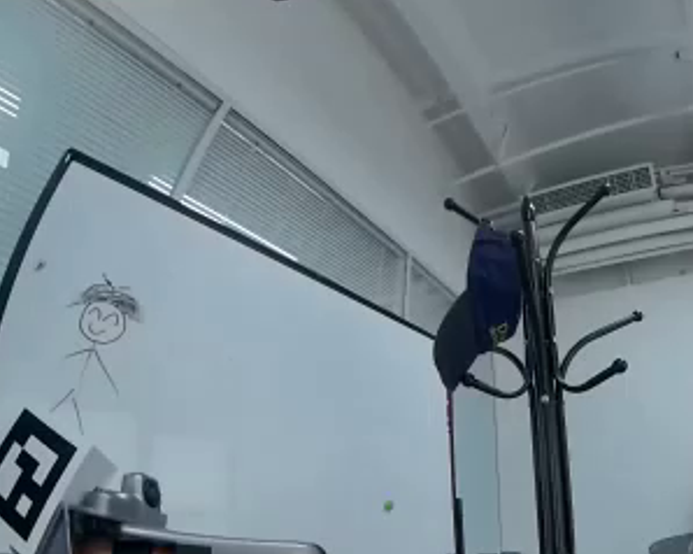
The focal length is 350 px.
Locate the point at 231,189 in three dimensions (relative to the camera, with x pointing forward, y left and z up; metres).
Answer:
(1.340, 0.398, 0.302)

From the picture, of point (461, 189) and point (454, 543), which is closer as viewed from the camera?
point (454, 543)

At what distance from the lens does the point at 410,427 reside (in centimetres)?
97.0

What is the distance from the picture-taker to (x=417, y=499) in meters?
0.872

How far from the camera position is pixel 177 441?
23.80 inches

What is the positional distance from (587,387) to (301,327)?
0.647 meters

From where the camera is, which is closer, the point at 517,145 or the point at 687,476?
the point at 687,476

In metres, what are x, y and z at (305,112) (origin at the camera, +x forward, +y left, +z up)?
(1.782, 0.219, 0.761)

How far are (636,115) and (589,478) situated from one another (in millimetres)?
2494

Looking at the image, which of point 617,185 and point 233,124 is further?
point 617,185

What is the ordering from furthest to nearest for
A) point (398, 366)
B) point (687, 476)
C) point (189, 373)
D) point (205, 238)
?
point (687, 476) > point (398, 366) > point (205, 238) > point (189, 373)

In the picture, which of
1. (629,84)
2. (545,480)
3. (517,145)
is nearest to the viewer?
(545,480)

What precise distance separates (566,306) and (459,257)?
0.957m

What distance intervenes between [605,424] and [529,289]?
2.121 m

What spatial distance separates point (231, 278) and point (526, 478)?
79.58 inches

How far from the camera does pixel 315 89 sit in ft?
6.158

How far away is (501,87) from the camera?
213.0cm

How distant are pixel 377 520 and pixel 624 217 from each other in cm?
236.4

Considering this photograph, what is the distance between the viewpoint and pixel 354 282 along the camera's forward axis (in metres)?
1.617

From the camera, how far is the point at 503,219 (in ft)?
9.174

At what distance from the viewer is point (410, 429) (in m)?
0.966

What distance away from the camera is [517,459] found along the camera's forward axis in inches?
72.62

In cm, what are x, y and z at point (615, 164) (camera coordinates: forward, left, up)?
(217.2, -183.4, 98.6)
